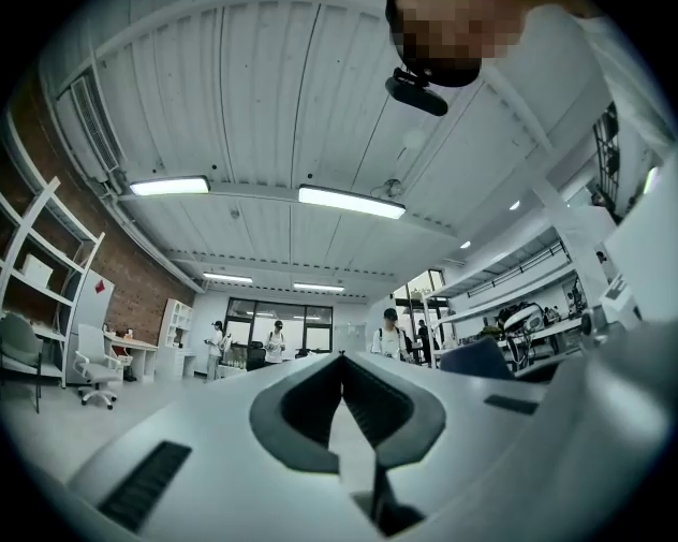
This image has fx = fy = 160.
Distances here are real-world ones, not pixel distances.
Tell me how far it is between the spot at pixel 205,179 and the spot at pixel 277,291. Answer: Approx. 4.06 m
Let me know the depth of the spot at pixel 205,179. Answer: Approx. 1.23 m
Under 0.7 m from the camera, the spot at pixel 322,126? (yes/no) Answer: No
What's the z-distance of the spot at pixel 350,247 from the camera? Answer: Approx. 3.02 m
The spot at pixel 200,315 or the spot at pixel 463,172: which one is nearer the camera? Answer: The spot at pixel 463,172
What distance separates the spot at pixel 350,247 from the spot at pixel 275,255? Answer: Approx. 1.58 m
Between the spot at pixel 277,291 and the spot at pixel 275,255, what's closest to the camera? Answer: The spot at pixel 275,255
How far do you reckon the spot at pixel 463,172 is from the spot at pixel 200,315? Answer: Approx. 6.65 m
